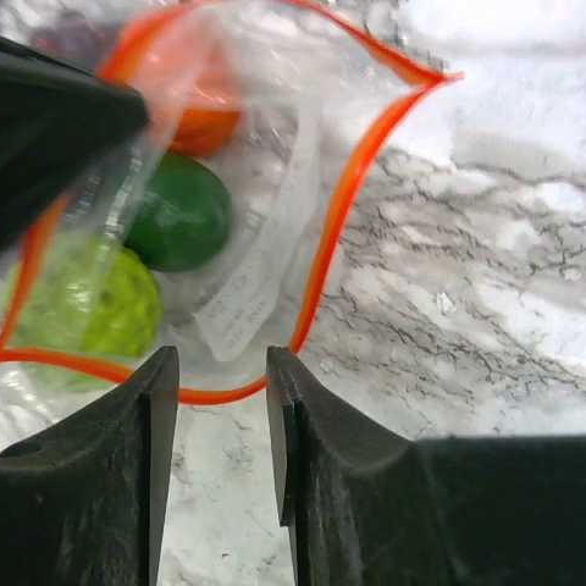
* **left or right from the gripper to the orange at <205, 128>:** Left
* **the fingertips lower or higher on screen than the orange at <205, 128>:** Lower
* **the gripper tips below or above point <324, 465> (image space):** Above
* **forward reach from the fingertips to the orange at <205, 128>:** 6.4 inches
